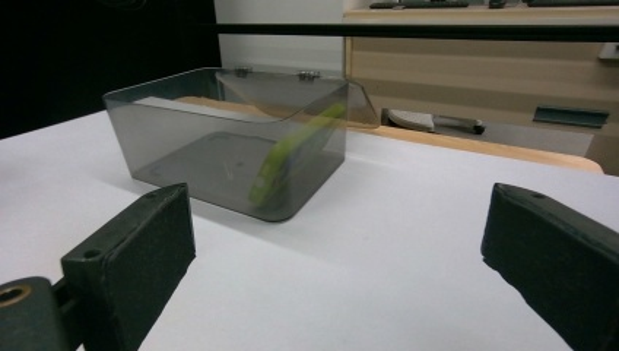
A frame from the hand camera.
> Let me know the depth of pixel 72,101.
1268 millimetres.
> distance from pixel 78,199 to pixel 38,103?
1168 millimetres.
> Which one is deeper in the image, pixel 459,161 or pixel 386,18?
Pixel 386,18.
